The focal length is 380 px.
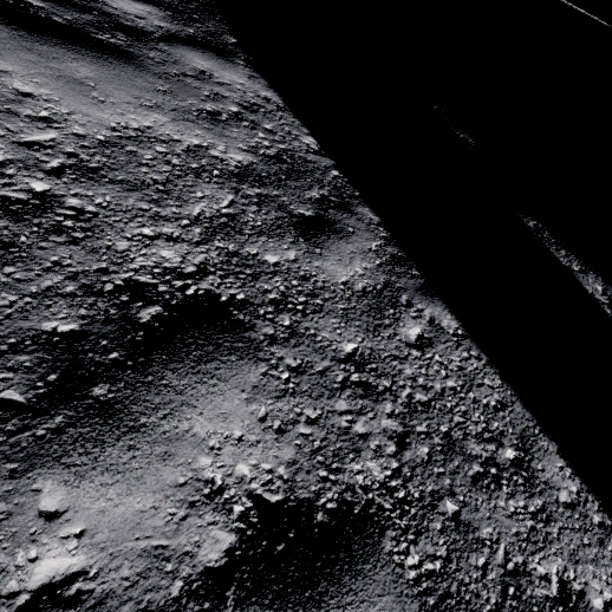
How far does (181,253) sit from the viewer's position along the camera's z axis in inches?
82.2

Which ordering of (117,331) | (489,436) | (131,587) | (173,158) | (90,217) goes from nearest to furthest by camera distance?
(131,587) < (117,331) < (90,217) < (489,436) < (173,158)

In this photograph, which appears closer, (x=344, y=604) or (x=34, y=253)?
(x=344, y=604)

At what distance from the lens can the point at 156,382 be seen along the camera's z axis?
1.61 m

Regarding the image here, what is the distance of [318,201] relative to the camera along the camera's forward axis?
3.03m

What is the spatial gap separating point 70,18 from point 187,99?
1356mm

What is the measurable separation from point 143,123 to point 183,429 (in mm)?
2263

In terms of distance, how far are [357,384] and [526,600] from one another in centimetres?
114

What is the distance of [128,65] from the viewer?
10.4 feet

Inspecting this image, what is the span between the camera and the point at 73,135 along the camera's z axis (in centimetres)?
231

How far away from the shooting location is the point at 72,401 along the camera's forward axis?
144 centimetres

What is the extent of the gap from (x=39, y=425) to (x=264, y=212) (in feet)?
5.87

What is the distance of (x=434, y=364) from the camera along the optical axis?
240cm

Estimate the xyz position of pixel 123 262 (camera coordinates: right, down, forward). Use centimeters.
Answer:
(-91, -22, 190)

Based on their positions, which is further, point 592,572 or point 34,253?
point 592,572

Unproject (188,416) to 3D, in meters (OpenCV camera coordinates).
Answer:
(-0.48, 0.44, 1.58)

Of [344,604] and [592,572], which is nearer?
[344,604]

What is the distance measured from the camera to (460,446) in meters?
2.08

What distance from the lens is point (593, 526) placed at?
84.2 inches

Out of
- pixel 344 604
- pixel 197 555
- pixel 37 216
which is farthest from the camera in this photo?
pixel 37 216

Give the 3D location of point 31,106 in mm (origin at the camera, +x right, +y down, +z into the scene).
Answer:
(-1707, -1243, 2305)

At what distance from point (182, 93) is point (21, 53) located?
1124 millimetres

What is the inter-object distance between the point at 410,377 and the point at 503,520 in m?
0.80
